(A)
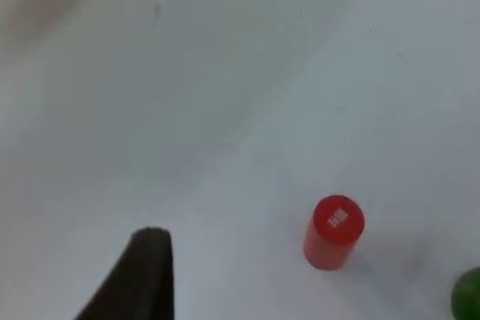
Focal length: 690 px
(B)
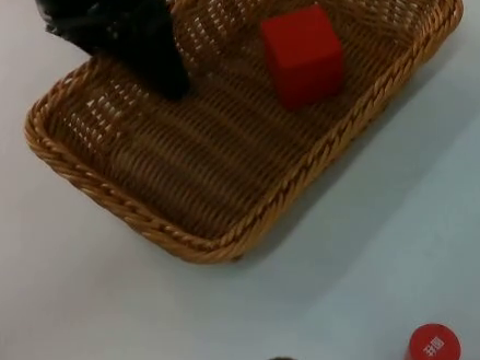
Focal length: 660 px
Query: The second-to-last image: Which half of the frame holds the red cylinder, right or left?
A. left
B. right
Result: B
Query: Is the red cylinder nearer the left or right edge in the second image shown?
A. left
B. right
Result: B
